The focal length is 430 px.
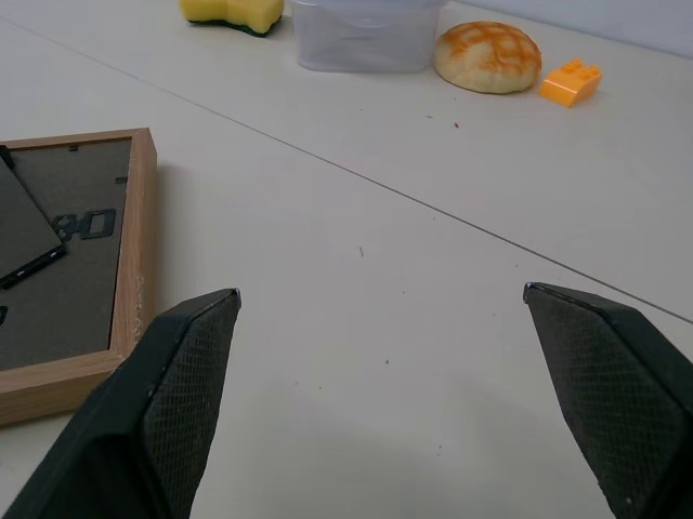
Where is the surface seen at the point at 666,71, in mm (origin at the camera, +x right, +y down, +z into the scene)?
(329, -190, 428)

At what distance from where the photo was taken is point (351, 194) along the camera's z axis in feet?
0.837

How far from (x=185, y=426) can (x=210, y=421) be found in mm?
13

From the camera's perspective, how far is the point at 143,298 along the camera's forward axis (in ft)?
0.575

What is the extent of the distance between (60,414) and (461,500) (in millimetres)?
144

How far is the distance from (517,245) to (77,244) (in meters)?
0.217

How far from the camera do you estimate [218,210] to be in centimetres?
24.1

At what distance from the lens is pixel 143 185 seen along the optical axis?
0.715ft

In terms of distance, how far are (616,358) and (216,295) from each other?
0.079 metres

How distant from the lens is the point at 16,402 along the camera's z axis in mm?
142

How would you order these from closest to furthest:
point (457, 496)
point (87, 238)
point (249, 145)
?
point (457, 496)
point (87, 238)
point (249, 145)

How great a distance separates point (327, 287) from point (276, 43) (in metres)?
0.316

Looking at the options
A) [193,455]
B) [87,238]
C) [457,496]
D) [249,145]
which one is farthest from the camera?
[249,145]

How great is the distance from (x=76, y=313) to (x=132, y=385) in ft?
0.411

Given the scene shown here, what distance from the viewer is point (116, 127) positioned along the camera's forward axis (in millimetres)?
305

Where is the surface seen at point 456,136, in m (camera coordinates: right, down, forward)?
(0.086, -0.091, 0.316)

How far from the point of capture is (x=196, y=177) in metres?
0.263

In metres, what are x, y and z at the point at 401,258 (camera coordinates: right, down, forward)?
(0.031, 0.000, 0.218)

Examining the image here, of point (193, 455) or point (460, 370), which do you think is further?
point (460, 370)

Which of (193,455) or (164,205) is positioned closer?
(193,455)

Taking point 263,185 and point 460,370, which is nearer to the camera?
point 460,370

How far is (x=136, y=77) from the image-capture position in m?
0.363

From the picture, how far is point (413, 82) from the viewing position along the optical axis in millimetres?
375
